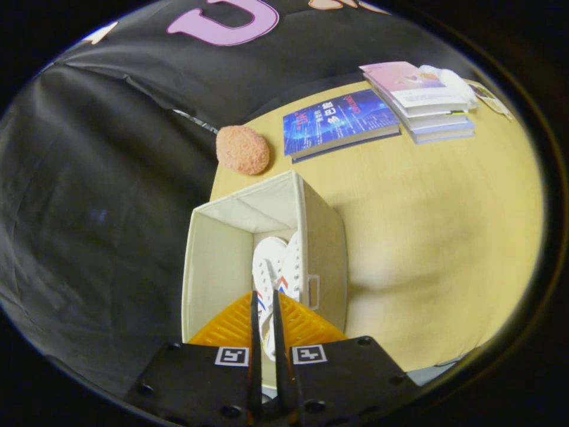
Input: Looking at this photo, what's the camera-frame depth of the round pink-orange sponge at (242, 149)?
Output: about 17.5 inches
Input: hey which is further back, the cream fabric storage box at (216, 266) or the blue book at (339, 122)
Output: the blue book
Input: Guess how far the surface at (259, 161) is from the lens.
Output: about 17.8 inches
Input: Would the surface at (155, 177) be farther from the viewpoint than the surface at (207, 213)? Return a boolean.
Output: true
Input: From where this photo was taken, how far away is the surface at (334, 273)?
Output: about 9.5 inches
